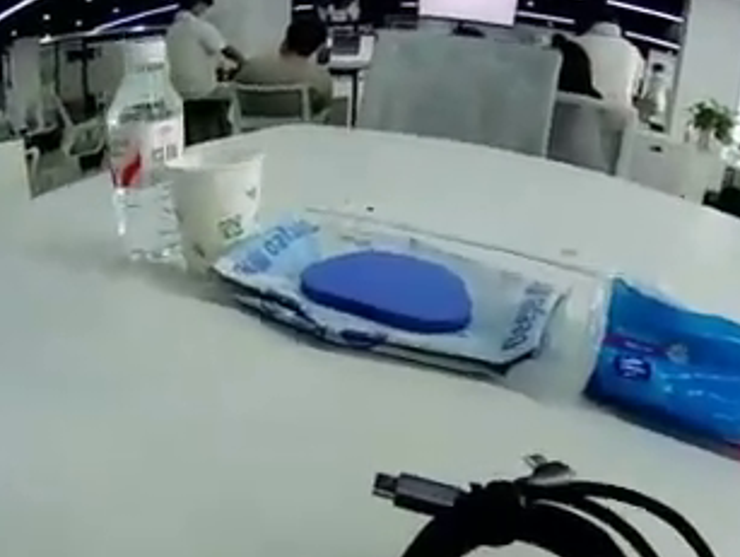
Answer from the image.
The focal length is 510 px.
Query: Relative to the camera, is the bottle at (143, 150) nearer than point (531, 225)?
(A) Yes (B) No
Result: (A)
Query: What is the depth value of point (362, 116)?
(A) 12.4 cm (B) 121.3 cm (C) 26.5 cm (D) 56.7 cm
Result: (B)
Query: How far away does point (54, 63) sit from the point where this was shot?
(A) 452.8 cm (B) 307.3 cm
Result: (A)
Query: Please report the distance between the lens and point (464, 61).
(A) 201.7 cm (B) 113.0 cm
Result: (B)
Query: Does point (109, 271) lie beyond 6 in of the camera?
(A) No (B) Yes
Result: (B)
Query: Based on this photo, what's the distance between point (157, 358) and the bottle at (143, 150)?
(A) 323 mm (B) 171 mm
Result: (B)
